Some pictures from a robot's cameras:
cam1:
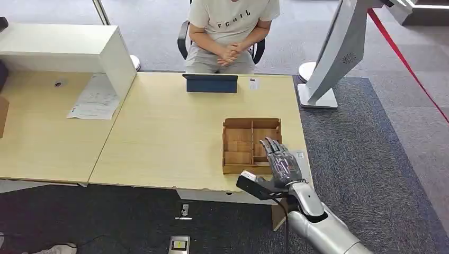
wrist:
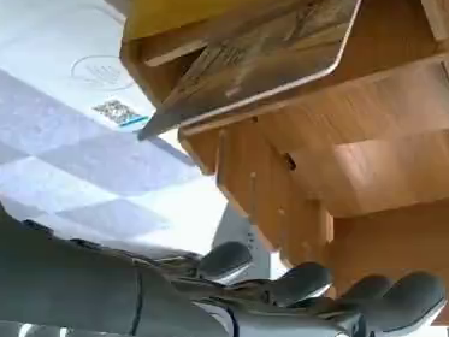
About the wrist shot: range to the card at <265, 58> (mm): 130
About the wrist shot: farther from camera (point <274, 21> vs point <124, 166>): point <124, 166>
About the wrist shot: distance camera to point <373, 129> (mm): 211
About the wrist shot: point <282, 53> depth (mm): 126
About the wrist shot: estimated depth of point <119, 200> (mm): 2563
